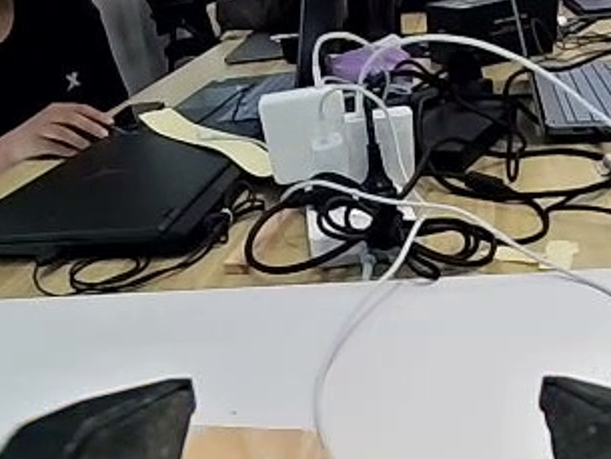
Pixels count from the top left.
(1) Depth of the surface at [129, 265] from the viewer?
Solution: About 0.580 meters
(2) How far is the surface at [129, 265] located from the surface at [373, 143]?
Solution: About 0.247 meters
(3) At what distance from the camera does the surface at [363, 133] appear?
Solution: About 0.558 meters
(4) Between the surface at [331, 383] and the surface at [347, 449], which is at greater depth?
Solution: The surface at [331, 383]
